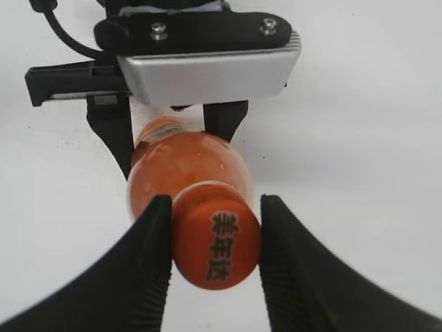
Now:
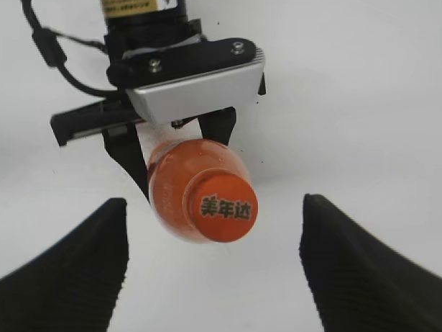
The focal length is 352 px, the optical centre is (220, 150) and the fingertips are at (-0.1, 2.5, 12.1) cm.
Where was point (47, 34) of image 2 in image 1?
out of view
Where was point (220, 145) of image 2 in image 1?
[223, 144]
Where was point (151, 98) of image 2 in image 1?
[147, 72]
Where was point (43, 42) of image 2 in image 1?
out of view
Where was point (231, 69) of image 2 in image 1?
[257, 53]
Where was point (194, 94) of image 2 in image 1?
[203, 77]
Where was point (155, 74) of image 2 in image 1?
[157, 43]
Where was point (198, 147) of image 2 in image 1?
[198, 143]
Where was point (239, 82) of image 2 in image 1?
[264, 70]
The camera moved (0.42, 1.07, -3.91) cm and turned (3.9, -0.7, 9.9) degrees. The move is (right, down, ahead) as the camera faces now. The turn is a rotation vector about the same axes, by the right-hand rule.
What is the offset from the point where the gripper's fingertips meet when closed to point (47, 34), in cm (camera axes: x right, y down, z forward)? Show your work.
Match in image 1: out of view, so can't triangulate
Depth by eye ~ 24.7 cm
Right of the camera = (x - centre x) * depth / focal length = (47 - 220) * 24.7 / 352 = -12.1 cm
Down from the camera = (y - centre y) * depth / focal length = (34 - 150) * 24.7 / 352 = -8.1 cm
From the fingertips = (right, down, depth) - fingertips = (-12.1, -8.1, 24.7) - (-0.1, 2.5, 12.1) = (-12.0, -10.6, 12.6) cm
Between the fingers? no
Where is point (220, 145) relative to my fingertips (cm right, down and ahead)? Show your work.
Match in image 1: (223, 144)
Lens distortion: small
Without the rotation = (223, 144) rotated by (-3.9, 0.7, -9.9) degrees = (228, 167)
Shift in y = 167 - 145 = 22 px
Pixels from centre = 167 - 150 = 17 px
Depth = (focal length * move down - pixels from centre * move ahead) / shift = (352 * 1.07 - 17 * (-3.91)) / 22 = (376.64 - (-66.47)) / 22 = 443.11 / 22 = 20.1 cm
Right of the camera = (x - centre x) * depth / focal length = (220 - 220) * 20.1 / 352 = 0.0 cm
Down from the camera = (y - centre y) * depth / focal length = (145 - 150) * 20.1 / 352 = -0.3 cm
From the fingertips = (right, down, depth) - fingertips = (0.0, -0.3, 20.1) - (-0.1, 2.5, 12.1) = (0.1, -2.8, 8.0) cm
Between the fingers? no
